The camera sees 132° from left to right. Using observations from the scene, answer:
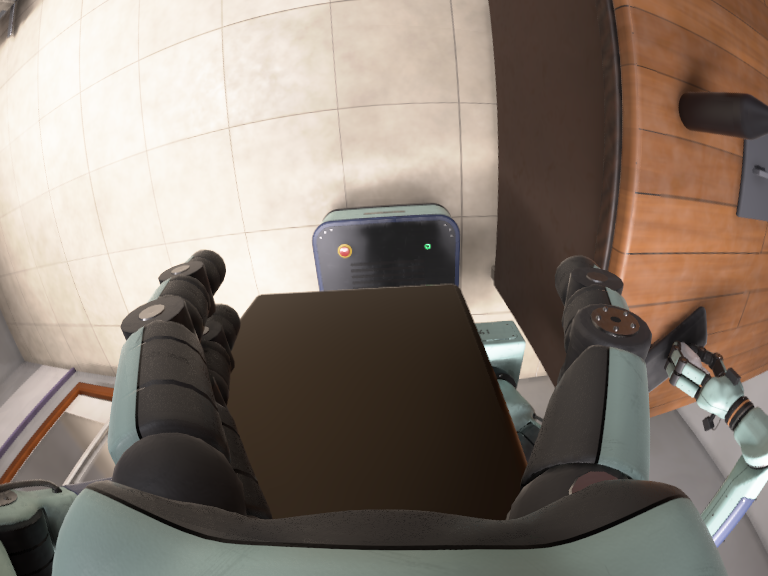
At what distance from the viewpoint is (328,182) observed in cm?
123.5

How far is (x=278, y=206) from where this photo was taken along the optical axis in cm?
127.6

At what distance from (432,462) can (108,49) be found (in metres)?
1.98

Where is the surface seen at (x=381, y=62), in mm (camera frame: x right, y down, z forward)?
(-9, -825, 1032)

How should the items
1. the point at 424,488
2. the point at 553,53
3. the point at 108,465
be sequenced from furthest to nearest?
1. the point at 108,465
2. the point at 553,53
3. the point at 424,488

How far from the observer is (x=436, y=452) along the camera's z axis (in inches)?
9.08

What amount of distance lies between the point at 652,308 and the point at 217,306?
666 mm

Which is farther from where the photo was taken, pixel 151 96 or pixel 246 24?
pixel 151 96

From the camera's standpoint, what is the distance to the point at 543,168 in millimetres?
743

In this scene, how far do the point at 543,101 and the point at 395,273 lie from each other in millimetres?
699

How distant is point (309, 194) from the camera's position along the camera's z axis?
1.25 m

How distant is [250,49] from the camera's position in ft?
3.27

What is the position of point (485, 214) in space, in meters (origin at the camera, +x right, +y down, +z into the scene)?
(0.406, -0.294, 1.276)

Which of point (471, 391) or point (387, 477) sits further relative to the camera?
point (471, 391)

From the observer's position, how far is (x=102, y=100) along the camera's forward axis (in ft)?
3.35

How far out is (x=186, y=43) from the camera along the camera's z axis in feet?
3.14

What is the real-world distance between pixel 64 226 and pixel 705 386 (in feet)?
8.66

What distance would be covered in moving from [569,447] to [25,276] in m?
3.02

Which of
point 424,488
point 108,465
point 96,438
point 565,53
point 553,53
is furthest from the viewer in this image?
point 96,438

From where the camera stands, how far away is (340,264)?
1102 mm

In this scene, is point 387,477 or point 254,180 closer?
point 387,477

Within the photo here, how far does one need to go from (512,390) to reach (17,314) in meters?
3.50

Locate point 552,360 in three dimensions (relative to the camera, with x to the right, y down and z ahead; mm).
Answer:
(431, 185, 767)
